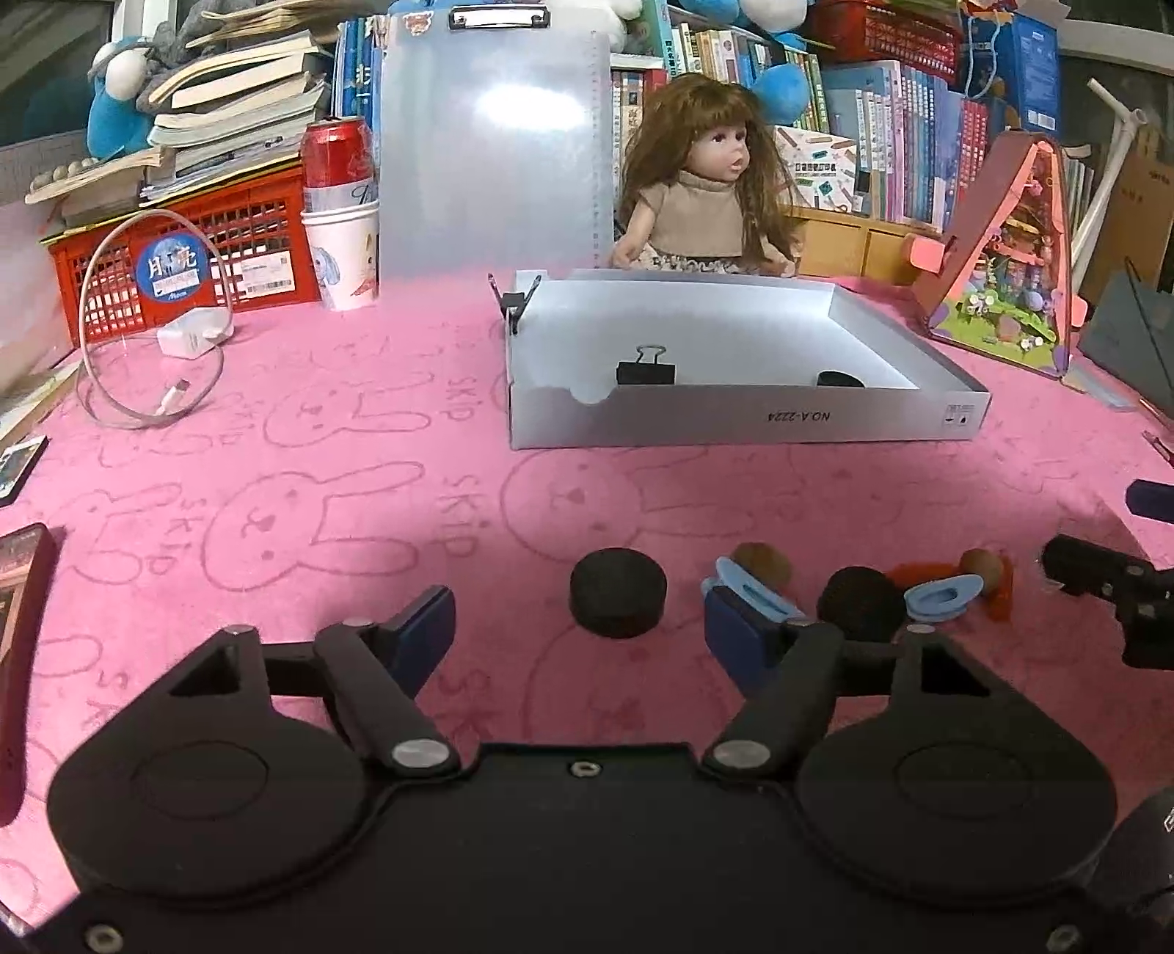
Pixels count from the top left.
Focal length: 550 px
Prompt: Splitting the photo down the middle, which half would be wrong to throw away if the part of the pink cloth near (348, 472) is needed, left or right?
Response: left

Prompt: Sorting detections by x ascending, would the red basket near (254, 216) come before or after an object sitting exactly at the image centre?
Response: before

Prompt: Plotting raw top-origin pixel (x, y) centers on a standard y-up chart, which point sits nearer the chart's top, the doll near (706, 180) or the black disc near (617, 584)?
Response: the black disc

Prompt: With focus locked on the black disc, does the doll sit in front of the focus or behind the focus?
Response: behind the focus

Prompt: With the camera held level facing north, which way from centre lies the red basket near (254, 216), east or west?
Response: west

